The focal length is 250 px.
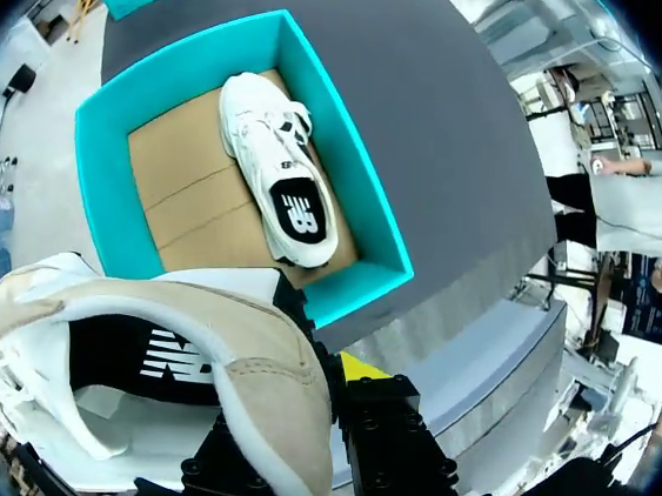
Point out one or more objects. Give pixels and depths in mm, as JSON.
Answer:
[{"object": "box", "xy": [360, 188], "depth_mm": 271}]

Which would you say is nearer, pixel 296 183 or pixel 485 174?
pixel 296 183

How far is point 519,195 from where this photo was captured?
1.587 feet

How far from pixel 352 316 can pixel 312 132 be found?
292 millimetres

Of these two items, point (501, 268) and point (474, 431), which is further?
point (474, 431)

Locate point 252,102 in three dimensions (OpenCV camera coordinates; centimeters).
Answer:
(-9.4, -17.9, 25.6)

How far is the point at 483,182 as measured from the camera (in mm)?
447

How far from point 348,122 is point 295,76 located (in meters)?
0.14

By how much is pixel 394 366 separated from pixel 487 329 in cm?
59.5

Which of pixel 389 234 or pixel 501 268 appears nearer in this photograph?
pixel 389 234

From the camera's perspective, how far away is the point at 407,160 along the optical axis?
0.40 metres

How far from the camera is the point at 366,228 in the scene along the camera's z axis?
0.31 m

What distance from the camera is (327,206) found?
278 mm

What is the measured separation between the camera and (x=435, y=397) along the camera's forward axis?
61.8cm

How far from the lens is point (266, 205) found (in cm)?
25.3

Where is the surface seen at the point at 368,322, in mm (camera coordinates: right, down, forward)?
(64, 124, 400)

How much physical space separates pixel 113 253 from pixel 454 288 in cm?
54.4

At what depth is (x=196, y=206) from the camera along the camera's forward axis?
31.9cm
